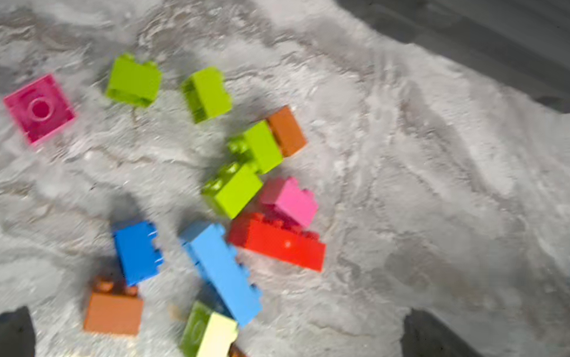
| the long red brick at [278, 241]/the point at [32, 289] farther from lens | the long red brick at [278, 241] |
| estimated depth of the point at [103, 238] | 26 cm |
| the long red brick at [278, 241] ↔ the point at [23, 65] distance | 21 cm |
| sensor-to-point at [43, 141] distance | 23 cm |
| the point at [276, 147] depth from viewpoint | 29 cm |
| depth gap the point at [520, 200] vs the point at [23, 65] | 26 cm |
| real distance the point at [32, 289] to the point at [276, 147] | 18 cm |
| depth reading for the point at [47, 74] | 22 cm |
